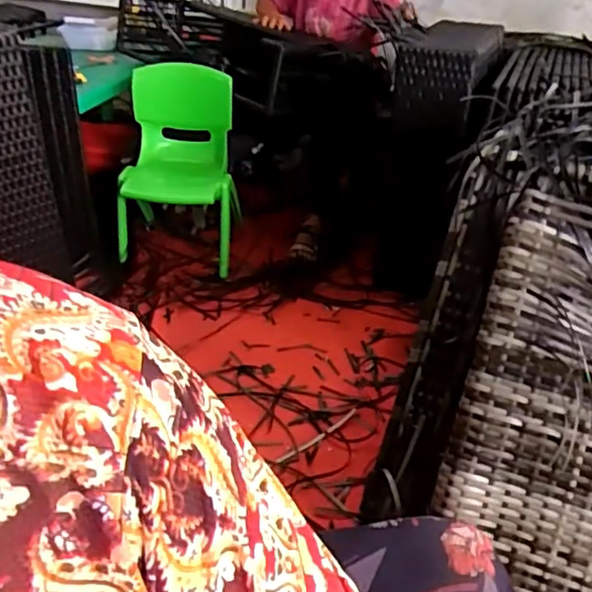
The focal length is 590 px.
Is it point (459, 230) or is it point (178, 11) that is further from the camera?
point (178, 11)

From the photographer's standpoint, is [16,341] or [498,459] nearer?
[16,341]

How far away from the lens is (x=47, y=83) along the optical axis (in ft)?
4.80

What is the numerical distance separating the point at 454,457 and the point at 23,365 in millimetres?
825

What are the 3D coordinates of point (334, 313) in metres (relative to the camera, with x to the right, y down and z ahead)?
(0.105, 0.048, 1.607)

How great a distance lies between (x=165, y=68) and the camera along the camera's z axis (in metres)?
1.65

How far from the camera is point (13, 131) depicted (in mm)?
1261

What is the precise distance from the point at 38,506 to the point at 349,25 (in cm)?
158.6

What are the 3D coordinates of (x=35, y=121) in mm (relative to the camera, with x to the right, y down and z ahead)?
(-567, -380, 1292)

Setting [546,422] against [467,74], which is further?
[467,74]

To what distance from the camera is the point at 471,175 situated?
1062 mm

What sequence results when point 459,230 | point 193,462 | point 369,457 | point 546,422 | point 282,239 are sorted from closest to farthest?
point 193,462 < point 546,422 < point 459,230 < point 369,457 < point 282,239

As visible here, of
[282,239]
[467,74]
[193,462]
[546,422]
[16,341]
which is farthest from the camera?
[282,239]

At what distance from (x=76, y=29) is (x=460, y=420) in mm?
1841

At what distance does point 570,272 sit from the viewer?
902 millimetres

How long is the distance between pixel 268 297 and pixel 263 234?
323mm

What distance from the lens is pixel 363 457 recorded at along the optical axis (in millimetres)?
1171

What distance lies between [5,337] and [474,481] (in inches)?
33.12

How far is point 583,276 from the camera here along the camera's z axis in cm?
89.7

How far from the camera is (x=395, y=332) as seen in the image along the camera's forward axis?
1.54 metres

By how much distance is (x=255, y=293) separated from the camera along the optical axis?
1.64m

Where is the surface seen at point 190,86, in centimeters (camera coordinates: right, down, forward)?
(-29.3, -58.2, 164.8)

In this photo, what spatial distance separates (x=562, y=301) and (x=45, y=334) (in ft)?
2.86
